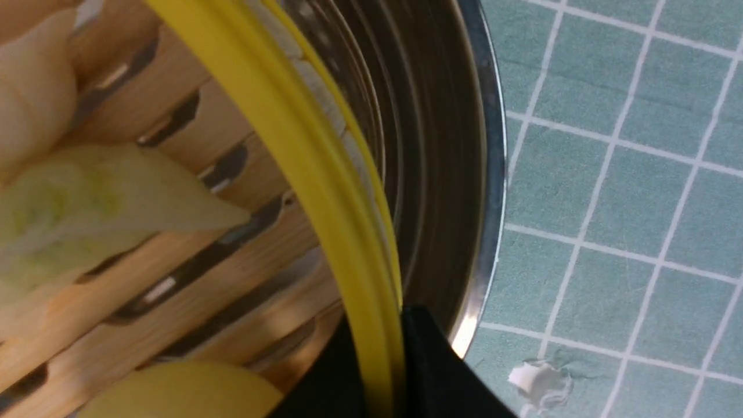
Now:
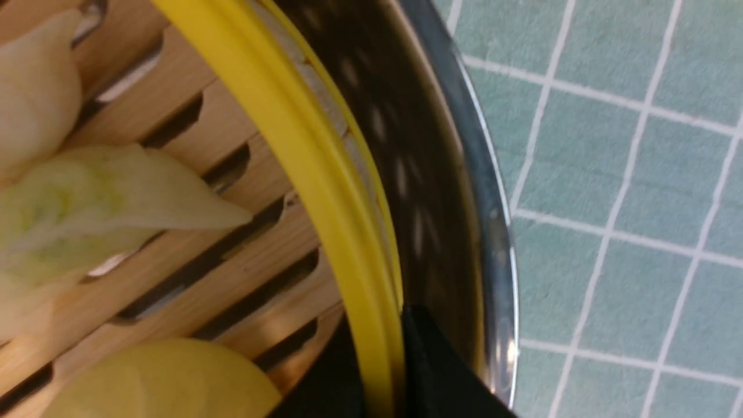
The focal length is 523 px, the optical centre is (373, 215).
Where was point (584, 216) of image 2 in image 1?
[592, 125]
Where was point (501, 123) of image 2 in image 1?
[520, 43]
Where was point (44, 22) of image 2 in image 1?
moved
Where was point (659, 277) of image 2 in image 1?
[660, 182]
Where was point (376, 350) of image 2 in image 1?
moved
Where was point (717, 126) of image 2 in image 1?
[718, 50]
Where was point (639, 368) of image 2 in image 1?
[640, 263]
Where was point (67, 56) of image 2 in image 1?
moved
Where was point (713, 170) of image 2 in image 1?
[713, 87]
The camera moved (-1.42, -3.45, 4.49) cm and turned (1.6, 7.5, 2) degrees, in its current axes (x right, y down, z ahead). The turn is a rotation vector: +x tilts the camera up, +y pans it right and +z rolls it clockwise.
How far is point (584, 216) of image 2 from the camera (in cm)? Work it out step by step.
Same point in image 1: (592, 125)
Lens distortion: small
Without the rotation = (592, 125) rotated by (-1.6, -7.5, -2) degrees = (512, 138)
Shift in y = 138 − 216 = -78 px
Pixels from centre = 138 − 215 = -77 px
Depth = (focal length × move down − pixels from centre × move ahead) / shift = (523 × (-3.45) − (-77) × 4.49) / (-78) = (-1804.35 − (-345.73)) / (-78) = -1458.62 / (-78) = 18.7 cm
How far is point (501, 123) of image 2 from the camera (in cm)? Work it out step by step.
Same point in image 1: (520, 43)
Lens distortion: small
Without the rotation = (520, 43) rotated by (-1.6, -7.5, -2) degrees = (442, 60)
Shift in y = 60 − 123 = -63 px
Pixels from centre = 60 − 215 = -155 px
Depth = (focal length × move down − pixels from centre × move ahead) / shift = (523 × (-3.45) − (-155) × 4.49) / (-63) = (-1804.35 − (-695.95)) / (-63) = -1108.4 / (-63) = 17.6 cm
